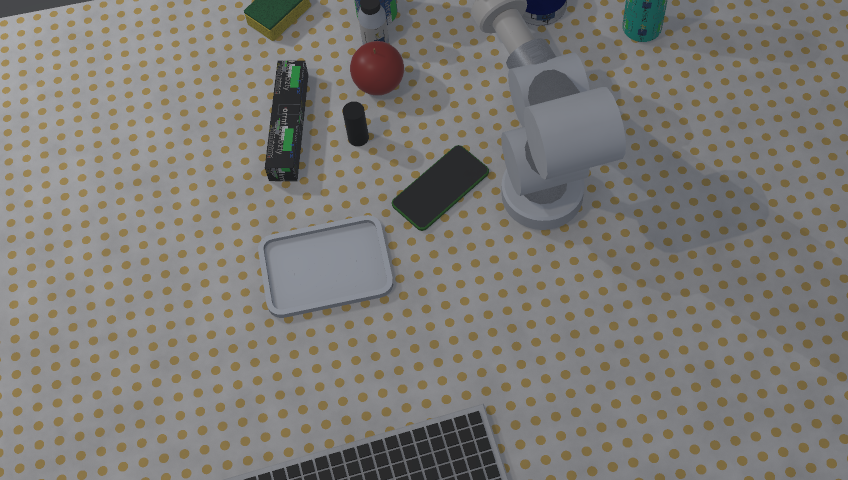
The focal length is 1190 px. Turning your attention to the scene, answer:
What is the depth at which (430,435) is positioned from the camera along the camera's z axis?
1.557m

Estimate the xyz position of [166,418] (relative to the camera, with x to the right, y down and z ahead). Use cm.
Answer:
(-34.8, 24.1, 160.7)

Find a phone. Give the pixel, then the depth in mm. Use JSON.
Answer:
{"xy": [440, 187], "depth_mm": 1745}

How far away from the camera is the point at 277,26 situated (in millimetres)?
1882

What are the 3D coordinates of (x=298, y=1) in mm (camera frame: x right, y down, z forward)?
(-200, -380, 1891)

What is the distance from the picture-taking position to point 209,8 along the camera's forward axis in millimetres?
1939

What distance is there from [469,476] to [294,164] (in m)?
0.531

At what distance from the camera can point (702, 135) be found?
1772 millimetres

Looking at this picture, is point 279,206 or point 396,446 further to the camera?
point 279,206

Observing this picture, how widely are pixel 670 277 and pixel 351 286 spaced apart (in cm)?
44.9

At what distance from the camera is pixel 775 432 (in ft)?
5.088

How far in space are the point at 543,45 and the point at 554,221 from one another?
0.881 ft

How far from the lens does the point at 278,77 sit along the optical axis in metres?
1.818

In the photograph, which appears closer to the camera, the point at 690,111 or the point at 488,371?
the point at 488,371

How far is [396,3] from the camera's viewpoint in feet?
6.207

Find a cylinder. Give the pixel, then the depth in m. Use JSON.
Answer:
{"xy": [355, 123], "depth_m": 1.742}

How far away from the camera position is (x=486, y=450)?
1.546 metres

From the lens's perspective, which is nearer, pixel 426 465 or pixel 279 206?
pixel 426 465

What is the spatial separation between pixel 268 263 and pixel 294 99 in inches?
10.38
